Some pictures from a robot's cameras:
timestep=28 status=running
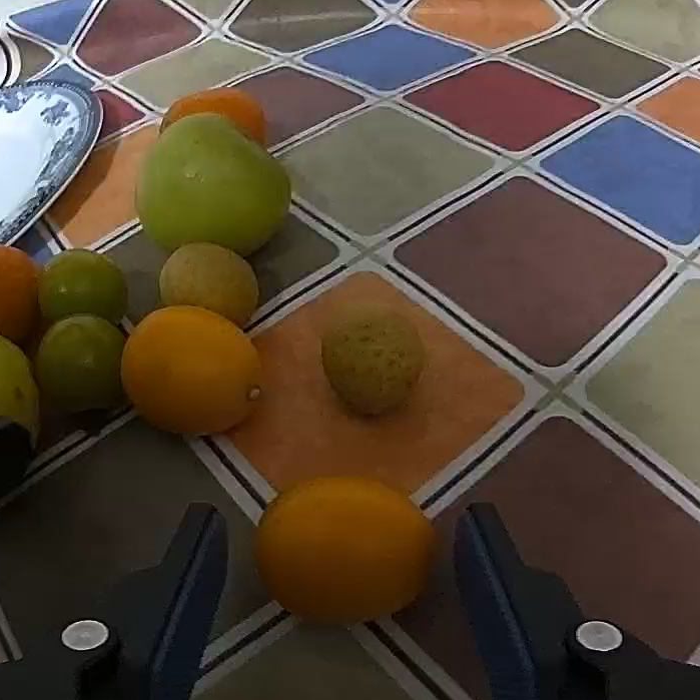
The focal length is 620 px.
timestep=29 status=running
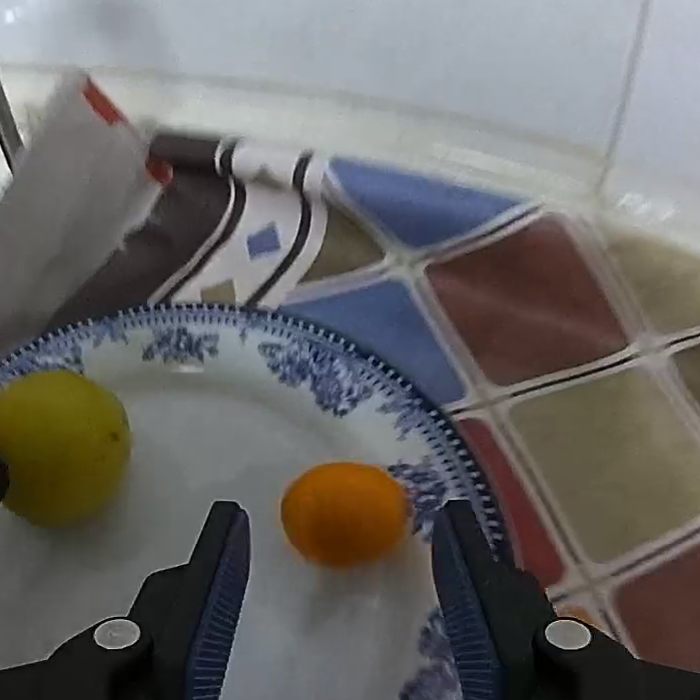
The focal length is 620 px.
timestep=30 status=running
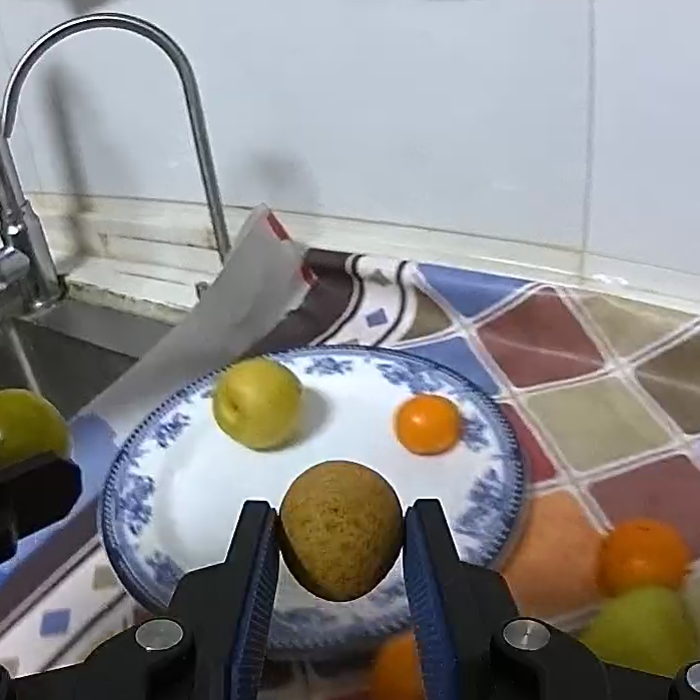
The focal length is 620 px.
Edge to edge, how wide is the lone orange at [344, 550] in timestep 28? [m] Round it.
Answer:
Around 0.04 m.
